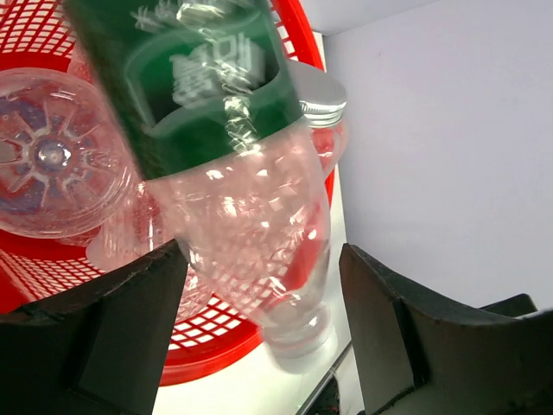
Please report the left/right offset of the bottle at 193,73 from the gripper. Answer in centimetres. Positive means right.
=> -2.0
